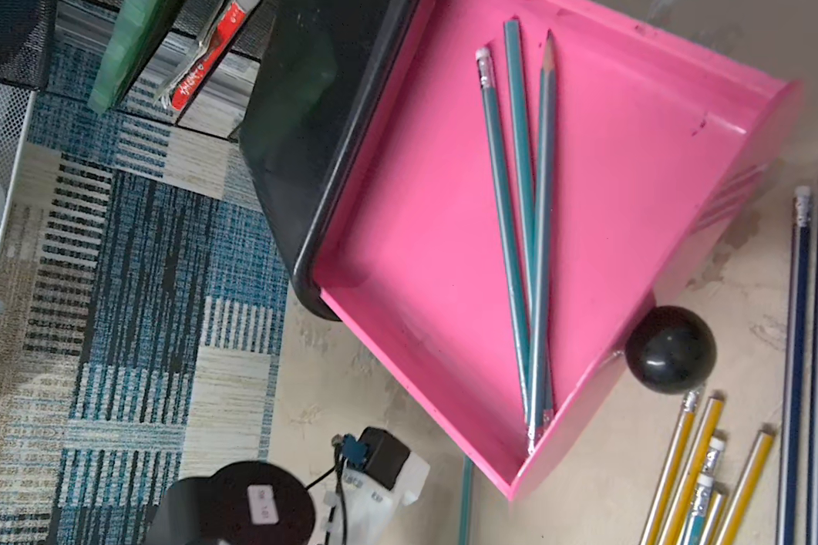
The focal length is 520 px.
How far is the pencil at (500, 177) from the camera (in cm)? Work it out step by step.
Real size ≈ 16.6 cm
Opposite edges: (483, 47), (531, 408)
Size in the image = √((531 − 483)² + (408 − 47)²) = 364 px
Depth = focal length × real size ÷ size in the image = 520 × 16.6 ÷ 364 = 23.7 cm
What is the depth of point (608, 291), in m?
0.228
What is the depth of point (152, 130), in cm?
76.0
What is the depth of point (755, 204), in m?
0.274
